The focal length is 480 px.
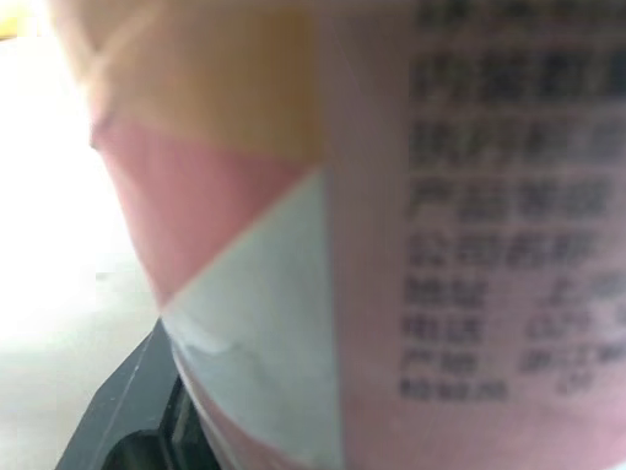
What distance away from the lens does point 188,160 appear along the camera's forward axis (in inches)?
1.73

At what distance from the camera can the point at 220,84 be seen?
40mm

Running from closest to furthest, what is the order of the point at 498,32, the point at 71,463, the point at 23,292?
the point at 498,32 → the point at 71,463 → the point at 23,292

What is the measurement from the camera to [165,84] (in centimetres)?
4.2

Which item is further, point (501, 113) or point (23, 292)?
point (23, 292)

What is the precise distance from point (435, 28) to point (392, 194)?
1.3 cm

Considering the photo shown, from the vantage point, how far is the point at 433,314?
0.044 m

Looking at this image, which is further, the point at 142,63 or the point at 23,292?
the point at 23,292

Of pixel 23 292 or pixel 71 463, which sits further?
pixel 23 292

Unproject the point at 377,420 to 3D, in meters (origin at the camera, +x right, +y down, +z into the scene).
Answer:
(0.007, 0.019, 0.050)

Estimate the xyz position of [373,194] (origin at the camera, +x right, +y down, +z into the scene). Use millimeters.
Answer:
(5, -3, 40)

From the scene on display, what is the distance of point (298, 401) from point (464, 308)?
0.83 inches

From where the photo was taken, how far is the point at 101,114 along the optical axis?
4.8 cm

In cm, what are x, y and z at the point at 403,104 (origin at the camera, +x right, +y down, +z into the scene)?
(0.7, -1.0, 3.7)

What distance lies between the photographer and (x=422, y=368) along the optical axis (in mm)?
46

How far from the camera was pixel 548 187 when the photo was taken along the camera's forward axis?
0.038 metres

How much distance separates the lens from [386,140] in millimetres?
38

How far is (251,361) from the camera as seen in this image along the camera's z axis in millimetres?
52

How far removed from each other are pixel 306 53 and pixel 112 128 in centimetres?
2.2

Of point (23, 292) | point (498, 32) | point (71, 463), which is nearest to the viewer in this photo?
point (498, 32)
